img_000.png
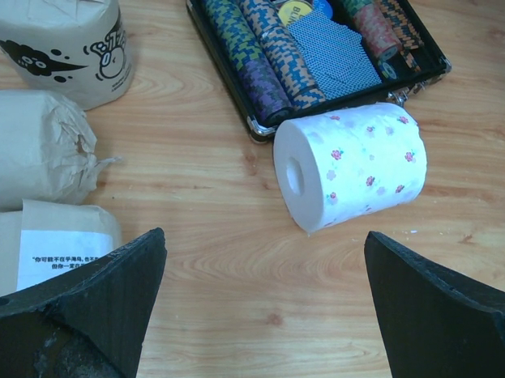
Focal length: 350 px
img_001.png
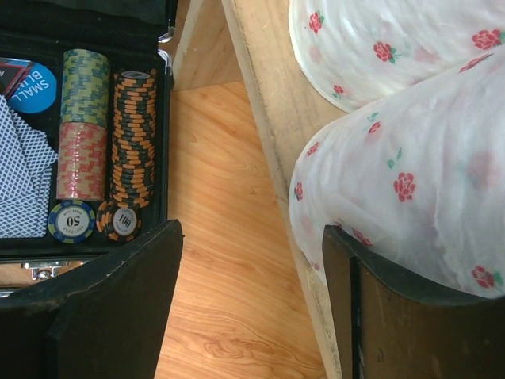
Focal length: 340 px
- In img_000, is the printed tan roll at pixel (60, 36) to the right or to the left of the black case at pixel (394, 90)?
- Left.
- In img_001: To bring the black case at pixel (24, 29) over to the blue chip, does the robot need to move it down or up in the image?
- Down.
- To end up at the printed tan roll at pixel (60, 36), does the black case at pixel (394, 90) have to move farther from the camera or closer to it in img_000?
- Closer.
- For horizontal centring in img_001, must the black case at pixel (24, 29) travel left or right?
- Right.
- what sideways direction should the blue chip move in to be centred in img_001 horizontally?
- Right.
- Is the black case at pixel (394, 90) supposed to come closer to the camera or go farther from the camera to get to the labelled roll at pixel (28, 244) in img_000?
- Closer.
